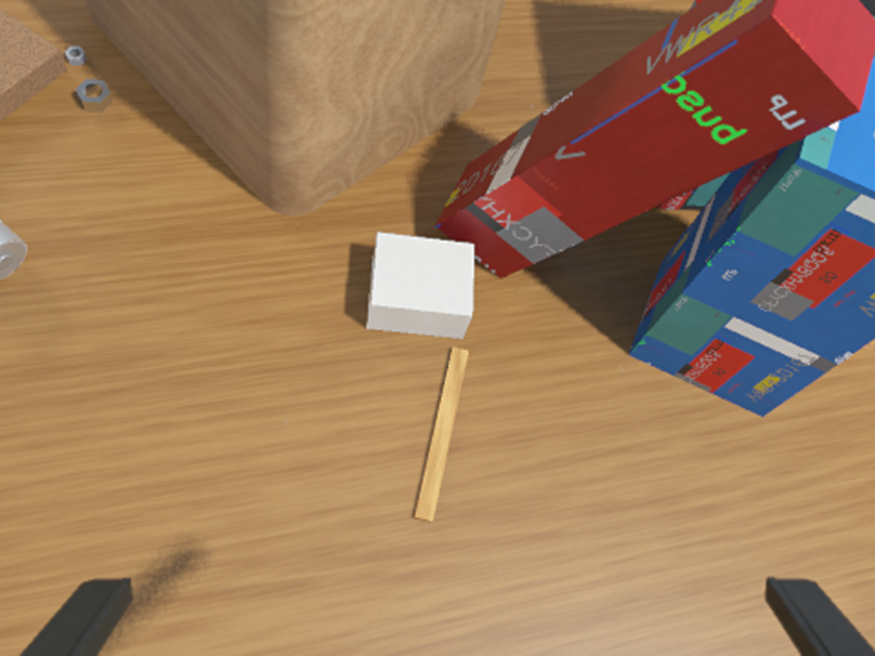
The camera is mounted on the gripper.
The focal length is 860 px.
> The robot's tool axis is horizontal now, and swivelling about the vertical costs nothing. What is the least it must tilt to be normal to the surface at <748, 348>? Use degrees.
0 deg
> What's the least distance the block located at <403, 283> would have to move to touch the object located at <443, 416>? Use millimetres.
7 mm
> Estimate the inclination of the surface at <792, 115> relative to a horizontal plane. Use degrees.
90 deg
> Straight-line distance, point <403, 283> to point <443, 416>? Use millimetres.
70 mm
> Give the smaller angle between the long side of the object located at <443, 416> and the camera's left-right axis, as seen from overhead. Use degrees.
78 deg
